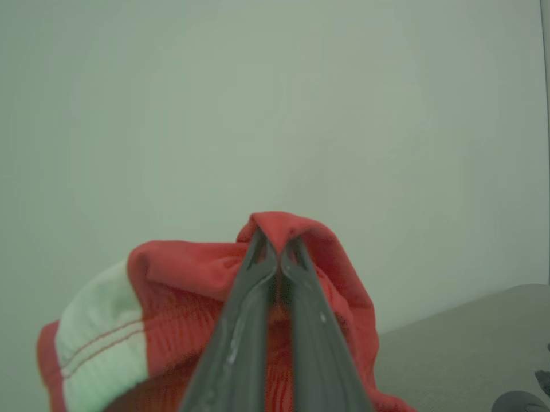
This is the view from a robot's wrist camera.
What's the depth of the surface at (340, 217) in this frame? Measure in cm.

70.2

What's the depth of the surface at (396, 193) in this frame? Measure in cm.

77.4

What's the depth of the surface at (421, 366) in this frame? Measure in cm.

58.2

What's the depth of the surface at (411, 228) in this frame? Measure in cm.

80.0

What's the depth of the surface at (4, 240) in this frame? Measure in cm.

42.8

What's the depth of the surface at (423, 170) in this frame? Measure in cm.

80.5

